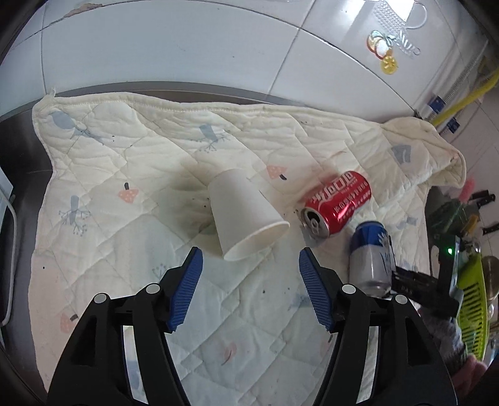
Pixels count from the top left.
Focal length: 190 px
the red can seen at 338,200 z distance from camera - 0.232 meters
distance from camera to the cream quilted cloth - 0.214 meters
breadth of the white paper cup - 0.060 meters
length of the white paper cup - 0.097 meters
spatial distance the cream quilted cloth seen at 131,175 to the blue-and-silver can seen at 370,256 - 0.337 meters
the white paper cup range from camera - 0.176 meters
